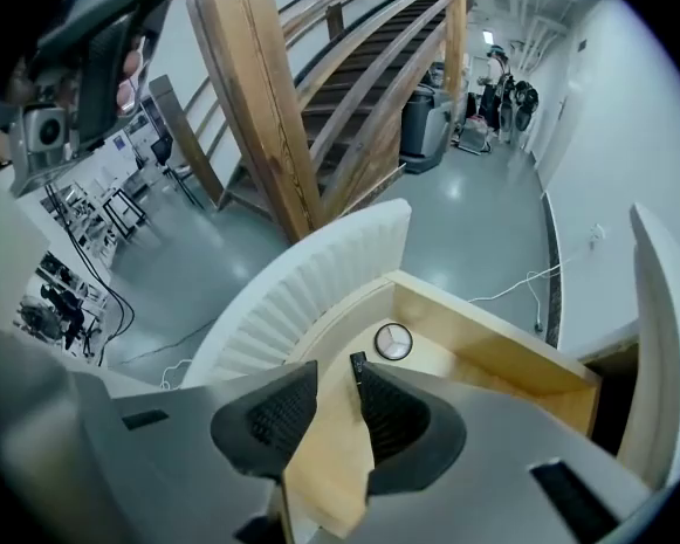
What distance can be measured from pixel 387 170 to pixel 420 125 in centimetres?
45.6

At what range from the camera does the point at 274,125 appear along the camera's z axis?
0.37m

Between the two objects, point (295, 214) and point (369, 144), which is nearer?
point (295, 214)

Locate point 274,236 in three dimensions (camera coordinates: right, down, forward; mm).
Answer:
(-443, -239, 1149)

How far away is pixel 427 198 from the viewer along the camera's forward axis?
1.19 m

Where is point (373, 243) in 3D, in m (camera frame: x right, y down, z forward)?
(0.025, -0.021, 0.131)

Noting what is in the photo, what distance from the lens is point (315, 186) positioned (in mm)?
596

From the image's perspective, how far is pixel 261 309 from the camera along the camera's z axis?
0.10 meters

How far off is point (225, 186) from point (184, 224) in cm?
60.5

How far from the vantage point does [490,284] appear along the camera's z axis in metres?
0.77

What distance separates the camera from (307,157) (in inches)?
19.89

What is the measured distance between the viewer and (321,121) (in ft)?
3.26

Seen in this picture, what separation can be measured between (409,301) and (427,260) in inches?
33.27

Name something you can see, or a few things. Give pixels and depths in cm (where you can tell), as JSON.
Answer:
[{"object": "open light wooden drawer", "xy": [517, 358]}, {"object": "slim black stick", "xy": [356, 365]}, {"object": "round makeup compact", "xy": [391, 342], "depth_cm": 21.5}]

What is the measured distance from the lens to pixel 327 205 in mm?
924

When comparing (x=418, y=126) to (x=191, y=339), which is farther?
(x=418, y=126)

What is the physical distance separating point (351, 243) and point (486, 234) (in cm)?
129.3
